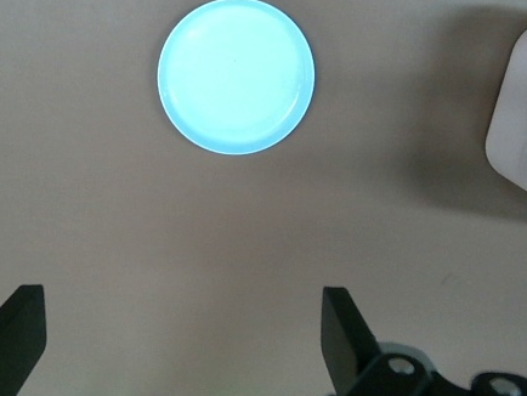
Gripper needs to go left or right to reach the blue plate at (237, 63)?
That's right.
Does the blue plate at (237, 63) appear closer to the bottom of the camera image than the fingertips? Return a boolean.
False.
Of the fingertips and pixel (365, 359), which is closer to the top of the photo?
The fingertips are nearer the top of the photo than pixel (365, 359).
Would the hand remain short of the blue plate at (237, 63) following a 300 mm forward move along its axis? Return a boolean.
True
